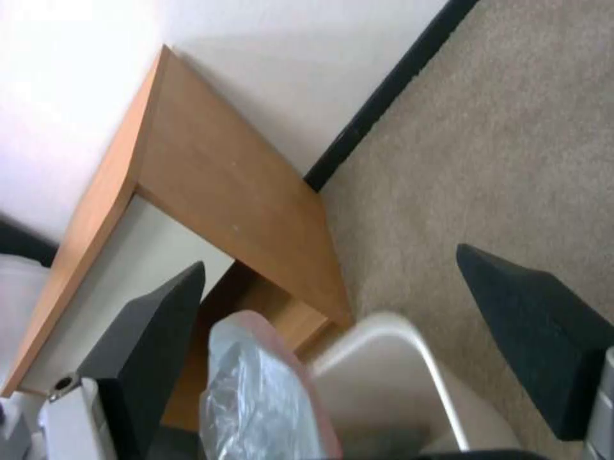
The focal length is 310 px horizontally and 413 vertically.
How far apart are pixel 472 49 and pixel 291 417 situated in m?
0.643

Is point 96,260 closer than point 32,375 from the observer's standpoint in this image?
Yes

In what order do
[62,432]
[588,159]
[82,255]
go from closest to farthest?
[62,432] < [82,255] < [588,159]

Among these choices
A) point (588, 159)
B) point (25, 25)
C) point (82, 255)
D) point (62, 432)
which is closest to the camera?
point (62, 432)

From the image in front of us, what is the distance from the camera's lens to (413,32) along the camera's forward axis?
668 mm

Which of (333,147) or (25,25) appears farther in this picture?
(333,147)

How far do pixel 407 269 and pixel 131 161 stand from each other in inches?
17.99

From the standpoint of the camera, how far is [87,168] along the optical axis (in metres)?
0.661

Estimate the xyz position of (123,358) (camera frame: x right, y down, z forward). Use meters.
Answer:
(-0.044, 0.023, 0.074)

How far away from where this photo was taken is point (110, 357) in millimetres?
75

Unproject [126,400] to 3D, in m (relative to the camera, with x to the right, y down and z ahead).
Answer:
(-0.043, 0.030, 0.072)

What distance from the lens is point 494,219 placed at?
19.44 inches

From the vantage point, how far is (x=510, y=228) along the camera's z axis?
1.552 feet

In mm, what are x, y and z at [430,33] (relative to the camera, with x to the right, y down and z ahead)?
(264, -318, 670)

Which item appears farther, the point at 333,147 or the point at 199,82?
the point at 333,147

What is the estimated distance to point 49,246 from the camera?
28.51 inches

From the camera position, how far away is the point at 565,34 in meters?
0.510

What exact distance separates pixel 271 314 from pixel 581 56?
0.642 m

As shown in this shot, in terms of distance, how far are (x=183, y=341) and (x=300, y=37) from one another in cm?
60.8

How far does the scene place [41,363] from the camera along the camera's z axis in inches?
17.95

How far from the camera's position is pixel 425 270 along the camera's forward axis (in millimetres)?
548

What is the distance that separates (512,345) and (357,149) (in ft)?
2.307

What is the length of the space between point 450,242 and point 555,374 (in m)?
0.489
